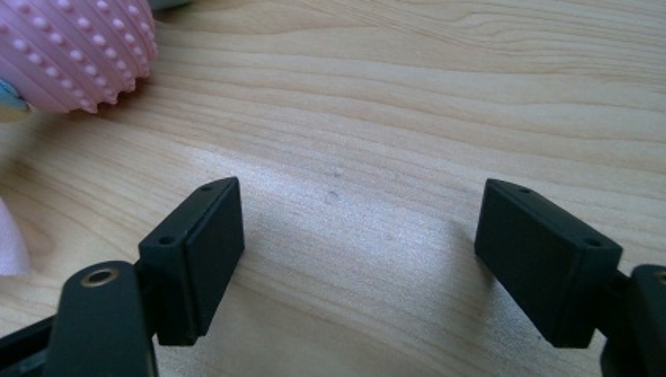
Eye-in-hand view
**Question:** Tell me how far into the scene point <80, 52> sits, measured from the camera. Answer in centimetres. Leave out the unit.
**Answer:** 9.6

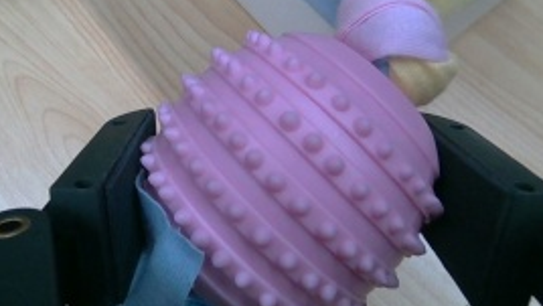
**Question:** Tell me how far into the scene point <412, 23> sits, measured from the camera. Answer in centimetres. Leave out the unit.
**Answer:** 8.7

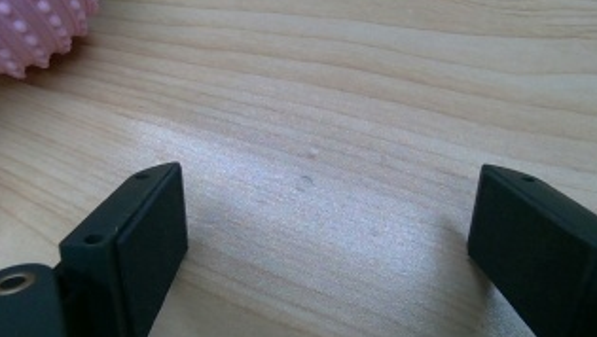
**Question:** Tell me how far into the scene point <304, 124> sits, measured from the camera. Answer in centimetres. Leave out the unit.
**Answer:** 12.0

